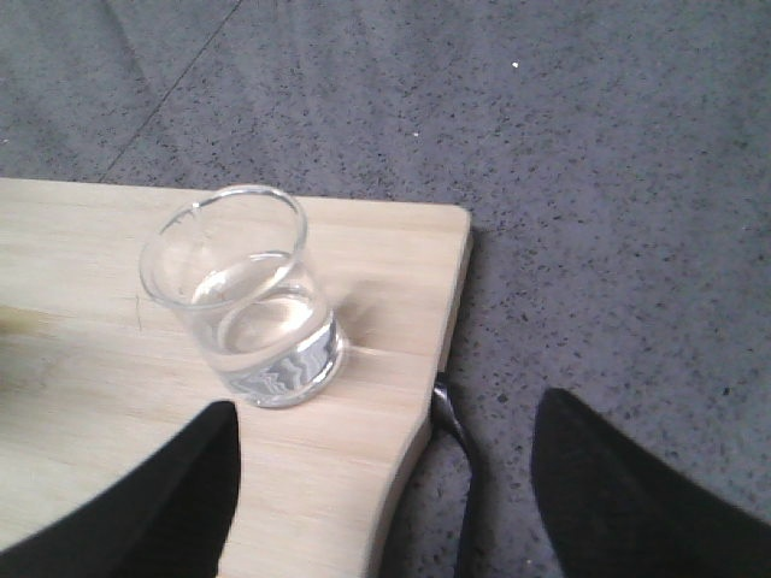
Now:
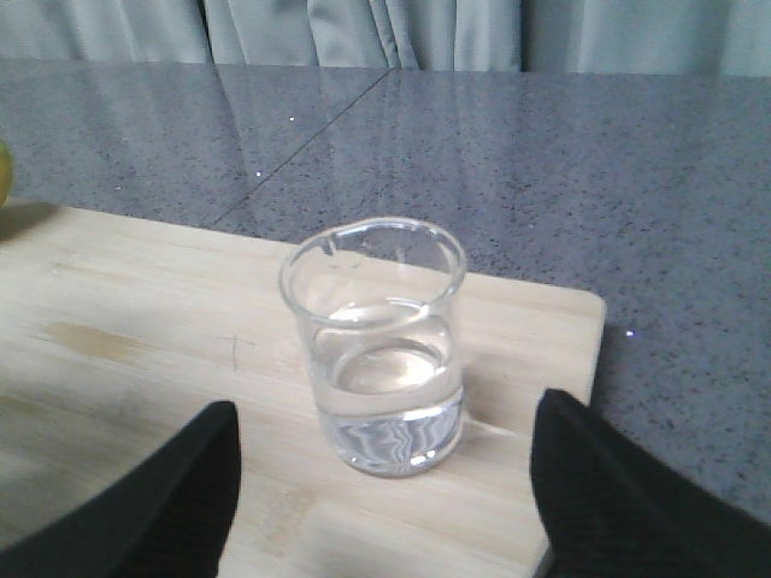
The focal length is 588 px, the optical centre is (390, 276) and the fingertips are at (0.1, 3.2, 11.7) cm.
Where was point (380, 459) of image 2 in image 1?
[274, 394]
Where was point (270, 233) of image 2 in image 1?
[164, 173]
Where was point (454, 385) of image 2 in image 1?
[323, 316]
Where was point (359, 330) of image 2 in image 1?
[229, 301]
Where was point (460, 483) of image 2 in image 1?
[341, 403]
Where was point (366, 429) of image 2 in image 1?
[256, 375]
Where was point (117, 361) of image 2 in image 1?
[31, 336]
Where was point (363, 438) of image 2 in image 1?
[257, 382]
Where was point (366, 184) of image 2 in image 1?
[257, 105]
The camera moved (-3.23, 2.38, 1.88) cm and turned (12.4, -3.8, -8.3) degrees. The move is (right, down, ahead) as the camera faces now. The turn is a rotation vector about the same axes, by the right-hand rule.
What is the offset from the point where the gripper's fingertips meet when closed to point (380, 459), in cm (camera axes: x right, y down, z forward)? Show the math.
Match in image 1: (274, 394)
Lens distortion: small
With the camera's turn undone = (274, 394) rotated by (-12.4, 3.8, 8.3) degrees = (282, 515)
Parallax in x = 282 - 380 = -98 px
Pixels from centre = 282 - 390 = -108 px
Depth = (focal length * move right - pixels from centre * move ahead) / parallax = (588 * (-3.23) - (-108) * 1.88) / (-98) = (-1899.24 - (-203.04)) / (-98) = -1696.2 / (-98) = 17.3 cm
Right of the camera = (x - centre x) * depth / focal length = (380 - 390) * 17.3 / 588 = -0.3 cm
Down from the camera = (y - centre y) * depth / focal length = (459 - 276) * 17.3 / 588 = 5.4 cm
From the fingertips = (right, down, depth) - fingertips = (-0.3, 5.4, 17.3) - (0.1, 3.2, 11.7) = (-0.4, 2.2, 5.6) cm
Would the fingertips close on that exact spot? no
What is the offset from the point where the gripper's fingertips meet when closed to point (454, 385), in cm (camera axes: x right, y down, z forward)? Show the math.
Match in image 1: (323, 316)
Lens distortion: small
With the camera's turn undone = (323, 316) rotated by (-12.4, 3.8, 8.3) degrees = (346, 439)
Parallax in x = 346 - 454 = -108 px
Pixels from centre = 346 - 390 = -44 px
Depth = (focal length * move right - pixels from centre * move ahead) / parallax = (588 * (-3.23) - (-44) * 1.88) / (-108) = (-1899.24 - (-82.72)) / (-108) = -1816.52 / (-108) = 16.8 cm
Right of the camera = (x - centre x) * depth / focal length = (454 - 390) * 16.8 / 588 = 1.8 cm
Down from the camera = (y - centre y) * depth / focal length = (385 - 276) * 16.8 / 588 = 3.1 cm
From the fingertips = (right, down, depth) - fingertips = (1.8, 3.1, 16.8) - (0.1, 3.2, 11.7) = (1.7, -0.1, 5.1) cm
Would the fingertips close on that exact spot? no
